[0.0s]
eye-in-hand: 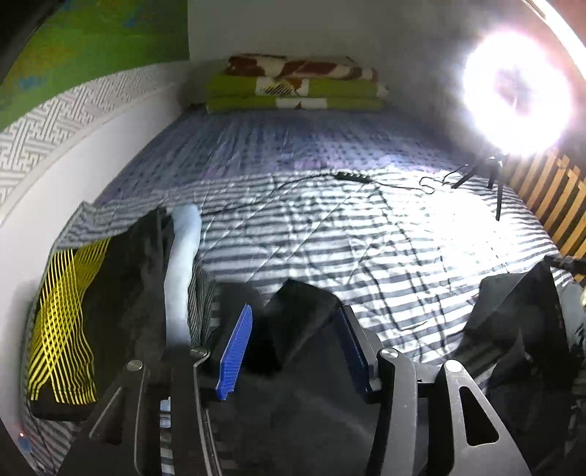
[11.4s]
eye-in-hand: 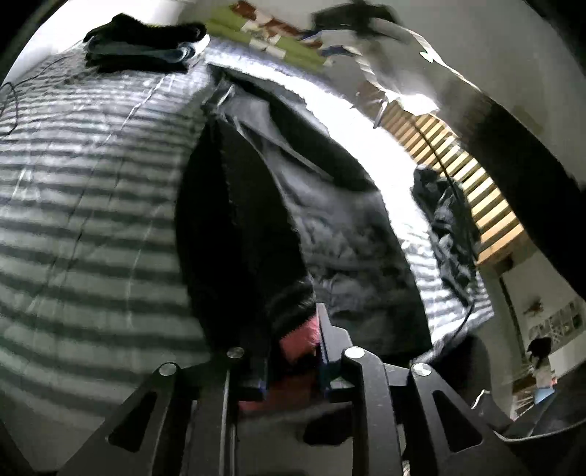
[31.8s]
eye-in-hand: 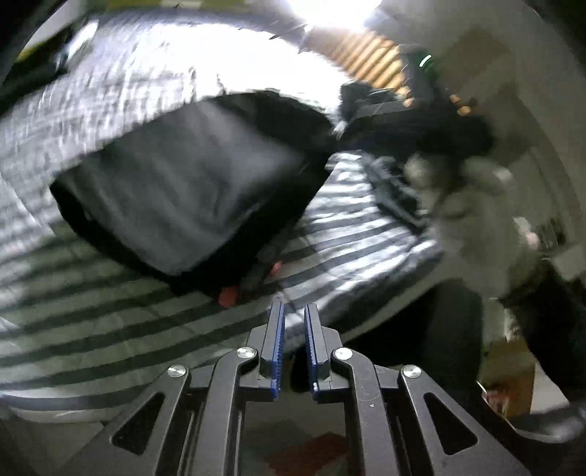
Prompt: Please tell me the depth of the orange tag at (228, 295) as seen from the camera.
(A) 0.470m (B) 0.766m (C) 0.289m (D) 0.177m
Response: (D)

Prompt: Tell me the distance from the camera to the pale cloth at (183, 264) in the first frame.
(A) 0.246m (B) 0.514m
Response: (A)

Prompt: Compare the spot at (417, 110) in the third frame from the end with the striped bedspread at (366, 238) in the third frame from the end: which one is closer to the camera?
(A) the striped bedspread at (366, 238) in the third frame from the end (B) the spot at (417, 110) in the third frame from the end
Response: (A)

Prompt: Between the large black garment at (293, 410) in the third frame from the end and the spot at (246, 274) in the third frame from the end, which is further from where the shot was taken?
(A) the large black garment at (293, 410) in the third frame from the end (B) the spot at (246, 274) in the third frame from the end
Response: (B)

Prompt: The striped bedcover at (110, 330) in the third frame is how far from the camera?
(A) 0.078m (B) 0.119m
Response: (B)

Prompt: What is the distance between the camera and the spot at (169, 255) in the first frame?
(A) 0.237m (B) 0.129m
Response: (A)

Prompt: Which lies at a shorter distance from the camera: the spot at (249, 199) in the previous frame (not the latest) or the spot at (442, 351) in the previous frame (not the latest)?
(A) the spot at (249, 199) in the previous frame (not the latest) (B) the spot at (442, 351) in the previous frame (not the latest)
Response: (A)

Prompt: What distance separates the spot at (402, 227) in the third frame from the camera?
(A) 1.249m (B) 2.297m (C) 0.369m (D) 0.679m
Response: (C)

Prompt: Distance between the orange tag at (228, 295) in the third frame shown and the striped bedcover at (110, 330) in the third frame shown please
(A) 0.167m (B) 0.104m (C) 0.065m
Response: (B)

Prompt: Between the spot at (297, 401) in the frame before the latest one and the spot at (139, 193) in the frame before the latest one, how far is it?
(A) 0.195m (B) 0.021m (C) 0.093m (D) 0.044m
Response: (A)

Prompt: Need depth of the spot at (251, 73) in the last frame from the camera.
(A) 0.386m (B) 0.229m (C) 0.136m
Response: (A)

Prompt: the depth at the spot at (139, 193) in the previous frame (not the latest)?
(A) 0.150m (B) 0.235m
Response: (A)

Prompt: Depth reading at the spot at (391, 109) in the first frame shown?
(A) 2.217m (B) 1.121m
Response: (B)

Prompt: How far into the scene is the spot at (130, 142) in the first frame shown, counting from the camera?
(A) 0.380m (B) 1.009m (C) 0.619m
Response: (C)

